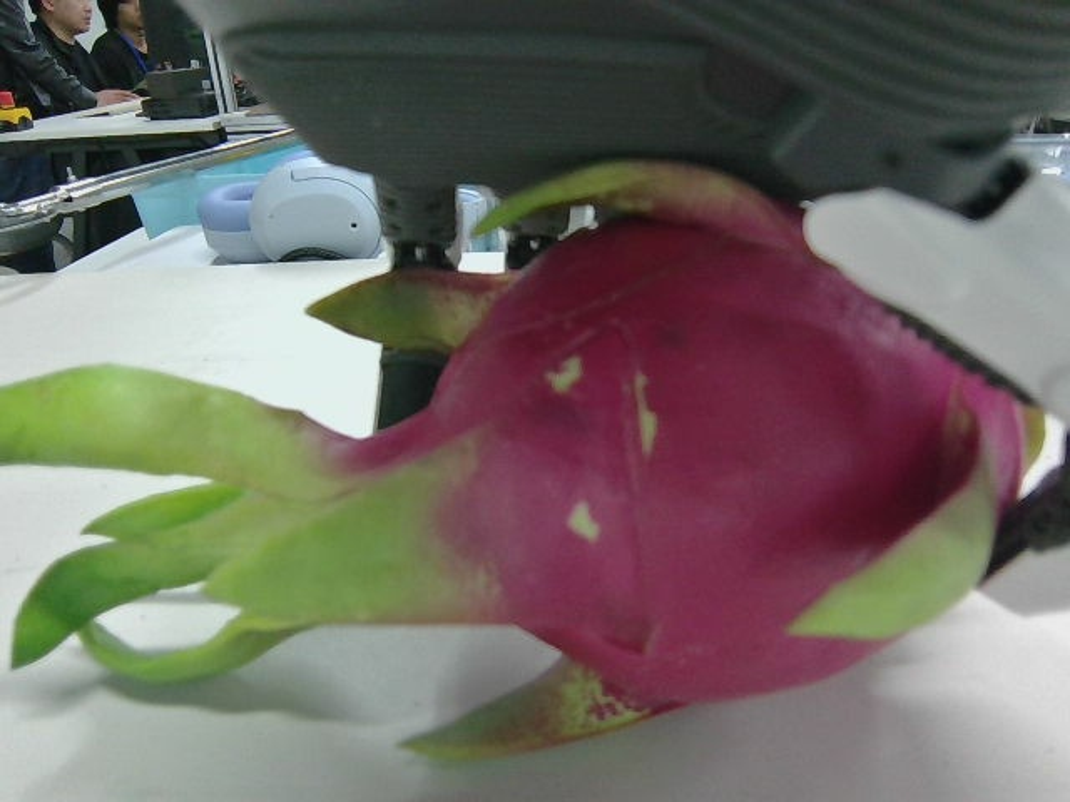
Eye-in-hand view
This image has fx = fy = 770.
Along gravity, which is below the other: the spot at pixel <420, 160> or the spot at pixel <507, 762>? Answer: the spot at pixel <507, 762>
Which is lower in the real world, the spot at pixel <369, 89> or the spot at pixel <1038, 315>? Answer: the spot at pixel <1038, 315>
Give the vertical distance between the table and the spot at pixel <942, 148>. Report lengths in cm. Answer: 12.6 cm
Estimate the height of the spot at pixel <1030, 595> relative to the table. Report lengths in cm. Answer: 6.5 cm
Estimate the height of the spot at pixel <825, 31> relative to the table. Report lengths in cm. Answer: 13.7 cm
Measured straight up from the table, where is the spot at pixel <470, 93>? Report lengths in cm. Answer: 13.2 cm
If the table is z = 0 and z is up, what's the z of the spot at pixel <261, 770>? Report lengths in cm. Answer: 0.0 cm
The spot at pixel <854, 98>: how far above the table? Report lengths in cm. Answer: 13.1 cm
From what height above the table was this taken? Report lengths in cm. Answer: 13.9 cm
